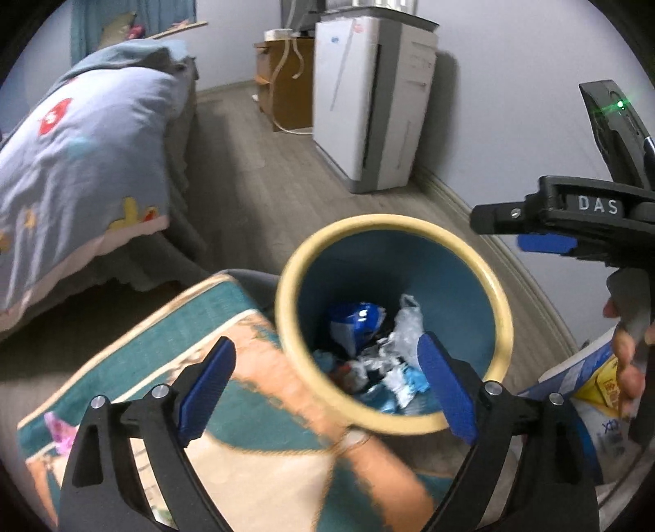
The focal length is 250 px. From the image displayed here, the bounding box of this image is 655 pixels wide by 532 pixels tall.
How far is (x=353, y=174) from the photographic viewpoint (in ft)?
2.479

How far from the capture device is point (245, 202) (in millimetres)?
755

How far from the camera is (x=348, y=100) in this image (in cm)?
60.5

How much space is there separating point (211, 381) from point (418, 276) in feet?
1.116

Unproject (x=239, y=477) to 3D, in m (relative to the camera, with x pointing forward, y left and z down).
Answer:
(0.157, 0.078, 0.184)

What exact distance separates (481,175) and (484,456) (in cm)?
75.9

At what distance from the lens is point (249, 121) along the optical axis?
4.132 ft

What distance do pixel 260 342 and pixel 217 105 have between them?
2.122 meters

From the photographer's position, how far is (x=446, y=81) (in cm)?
54.7

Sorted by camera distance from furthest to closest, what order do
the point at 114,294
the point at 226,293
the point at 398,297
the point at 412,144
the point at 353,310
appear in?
1. the point at 412,144
2. the point at 114,294
3. the point at 398,297
4. the point at 353,310
5. the point at 226,293

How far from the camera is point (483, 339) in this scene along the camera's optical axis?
0.852ft

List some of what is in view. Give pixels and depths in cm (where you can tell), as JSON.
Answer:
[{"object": "patterned teal-and-orange rug", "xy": [246, 442], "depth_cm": 17.9}, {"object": "blue-and-white wrapper", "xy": [354, 323], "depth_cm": 35.8}, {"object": "blue quilt", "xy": [78, 164]}, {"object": "white appliance", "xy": [369, 107], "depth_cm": 57.0}, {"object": "clear plastic bag", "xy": [405, 332]}]

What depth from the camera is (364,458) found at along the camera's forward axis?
0.173m

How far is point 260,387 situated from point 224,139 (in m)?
1.268

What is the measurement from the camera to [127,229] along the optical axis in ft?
0.794

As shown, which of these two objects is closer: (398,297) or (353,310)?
(353,310)

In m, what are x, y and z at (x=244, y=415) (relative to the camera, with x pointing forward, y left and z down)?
(0.194, 0.076, 0.133)

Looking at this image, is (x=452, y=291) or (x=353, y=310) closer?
(x=452, y=291)
